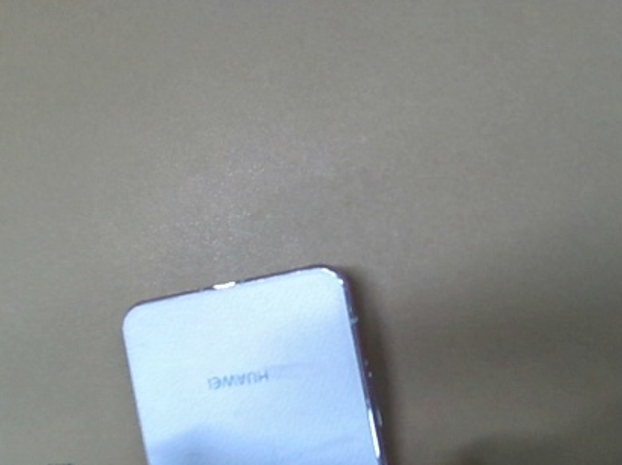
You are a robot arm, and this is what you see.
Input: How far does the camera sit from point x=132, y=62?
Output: approximately 209 millimetres
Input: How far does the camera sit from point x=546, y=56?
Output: approximately 182 millimetres
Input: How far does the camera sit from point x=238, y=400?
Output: approximately 175 millimetres
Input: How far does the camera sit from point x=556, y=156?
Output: approximately 179 millimetres
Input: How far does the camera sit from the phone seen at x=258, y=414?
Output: approximately 173 millimetres
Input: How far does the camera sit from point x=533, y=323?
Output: approximately 177 millimetres
